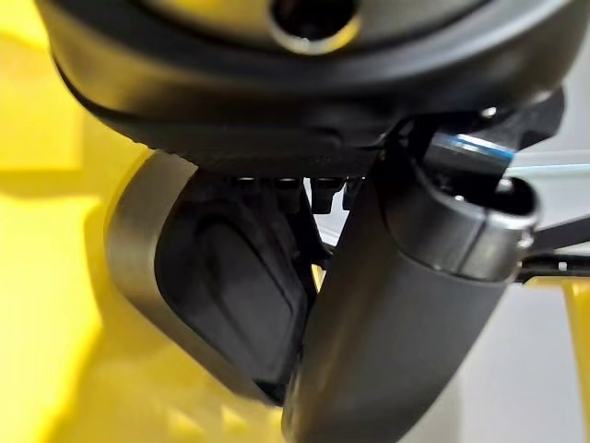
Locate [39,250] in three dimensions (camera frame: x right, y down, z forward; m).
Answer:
(-0.090, 0.006, 0.093)

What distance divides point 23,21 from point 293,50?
10.2 cm

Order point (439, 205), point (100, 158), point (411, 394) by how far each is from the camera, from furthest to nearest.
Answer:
point (100, 158), point (411, 394), point (439, 205)

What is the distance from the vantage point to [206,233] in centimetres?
12.7

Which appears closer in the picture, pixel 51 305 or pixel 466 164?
pixel 466 164

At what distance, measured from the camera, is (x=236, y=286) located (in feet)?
0.46

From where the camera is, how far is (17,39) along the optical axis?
0.267ft

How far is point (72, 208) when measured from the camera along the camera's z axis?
0.10 m

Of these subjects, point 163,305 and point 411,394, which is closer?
point 411,394

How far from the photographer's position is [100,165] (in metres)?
0.11

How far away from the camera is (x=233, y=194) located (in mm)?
127

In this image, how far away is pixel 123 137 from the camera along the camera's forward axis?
0.373 feet

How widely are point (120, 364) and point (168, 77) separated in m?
0.13

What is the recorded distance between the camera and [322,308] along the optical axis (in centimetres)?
7.8

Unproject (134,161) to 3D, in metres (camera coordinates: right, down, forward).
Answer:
(-0.074, -0.030, 0.119)

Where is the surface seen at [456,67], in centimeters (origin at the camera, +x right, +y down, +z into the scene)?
(2.2, -2.5, 4.2)

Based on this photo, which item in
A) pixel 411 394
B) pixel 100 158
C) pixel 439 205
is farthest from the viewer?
pixel 100 158

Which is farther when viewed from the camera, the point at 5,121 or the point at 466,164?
the point at 5,121

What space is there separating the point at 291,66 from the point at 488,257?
0.156ft

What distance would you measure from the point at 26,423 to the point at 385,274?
5.07 inches

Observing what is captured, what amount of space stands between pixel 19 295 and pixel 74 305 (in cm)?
1.7

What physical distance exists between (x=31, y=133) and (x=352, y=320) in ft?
0.38

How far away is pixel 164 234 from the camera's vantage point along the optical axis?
108 millimetres
